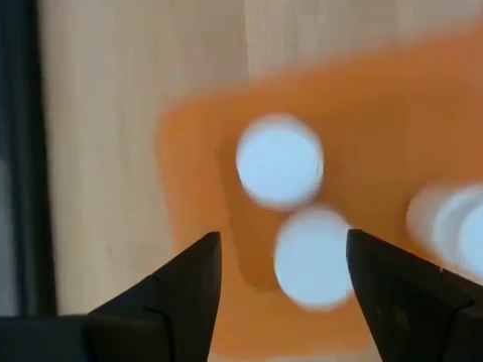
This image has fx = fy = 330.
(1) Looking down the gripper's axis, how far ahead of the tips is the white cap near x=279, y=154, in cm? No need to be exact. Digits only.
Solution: 3
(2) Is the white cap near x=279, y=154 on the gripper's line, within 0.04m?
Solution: yes
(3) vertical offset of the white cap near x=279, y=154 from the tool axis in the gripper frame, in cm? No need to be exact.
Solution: up 2
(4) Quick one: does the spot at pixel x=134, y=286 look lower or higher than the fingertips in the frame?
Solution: lower
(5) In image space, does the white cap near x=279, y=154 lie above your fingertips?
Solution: yes
